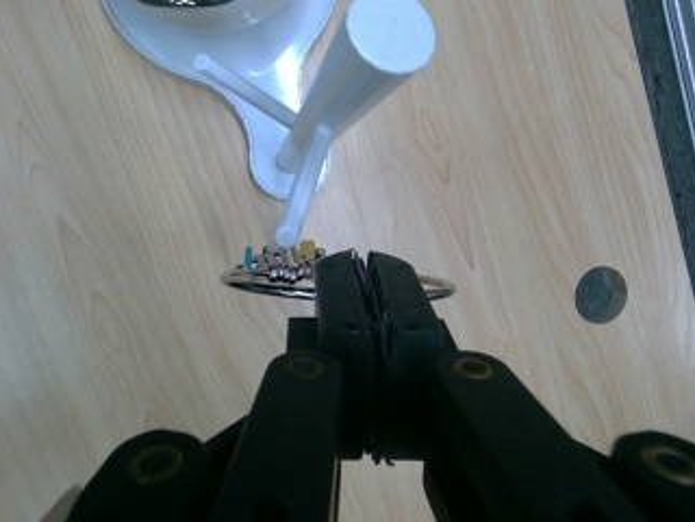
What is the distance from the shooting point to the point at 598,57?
15.52 inches

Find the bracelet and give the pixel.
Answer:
(272, 270)

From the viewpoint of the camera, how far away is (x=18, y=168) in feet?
1.02

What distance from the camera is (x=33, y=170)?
313 mm

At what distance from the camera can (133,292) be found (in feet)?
1.09

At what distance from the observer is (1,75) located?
11.95 inches

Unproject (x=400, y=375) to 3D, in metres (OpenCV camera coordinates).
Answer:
(0.009, 0.019, 0.079)

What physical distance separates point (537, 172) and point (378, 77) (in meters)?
0.33

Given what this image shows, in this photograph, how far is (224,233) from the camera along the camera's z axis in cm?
34.5

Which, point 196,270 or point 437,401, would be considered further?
point 196,270

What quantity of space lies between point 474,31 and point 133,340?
1.143 ft

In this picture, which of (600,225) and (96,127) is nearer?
(96,127)

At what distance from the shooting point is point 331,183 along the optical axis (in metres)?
0.36

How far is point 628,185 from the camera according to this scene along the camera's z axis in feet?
1.35

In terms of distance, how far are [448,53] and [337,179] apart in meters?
0.13

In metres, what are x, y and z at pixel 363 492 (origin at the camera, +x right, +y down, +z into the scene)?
(0.013, 0.190, 0.387)

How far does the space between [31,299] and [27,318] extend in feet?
0.05
